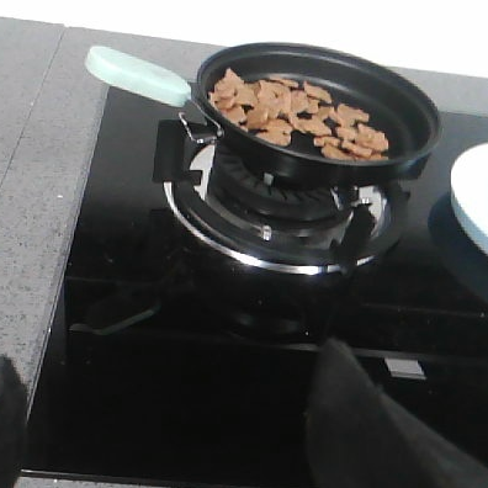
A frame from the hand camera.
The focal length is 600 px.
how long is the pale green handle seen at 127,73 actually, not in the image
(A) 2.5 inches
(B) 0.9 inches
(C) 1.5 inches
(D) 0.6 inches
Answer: A
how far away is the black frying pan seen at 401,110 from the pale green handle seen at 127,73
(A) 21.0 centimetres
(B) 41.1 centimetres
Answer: A
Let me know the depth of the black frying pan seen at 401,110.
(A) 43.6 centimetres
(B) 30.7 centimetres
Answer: A
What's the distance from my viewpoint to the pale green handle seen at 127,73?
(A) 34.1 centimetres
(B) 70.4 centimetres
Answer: A
